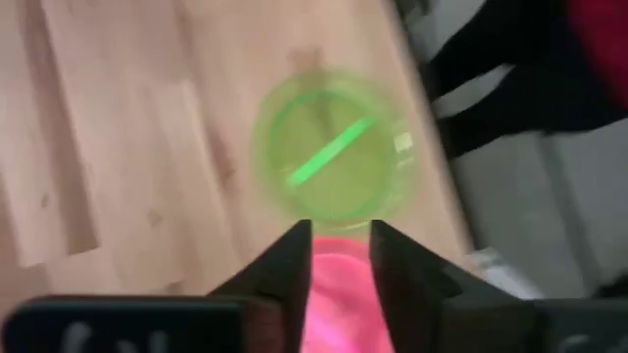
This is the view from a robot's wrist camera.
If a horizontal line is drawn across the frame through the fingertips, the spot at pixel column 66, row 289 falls below it.
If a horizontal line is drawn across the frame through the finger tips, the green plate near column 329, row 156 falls above it.
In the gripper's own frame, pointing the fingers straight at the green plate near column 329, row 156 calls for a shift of 0.1 cm right and 2.5 cm down.
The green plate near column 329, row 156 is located 18.9 cm from the end effector's fingertips.
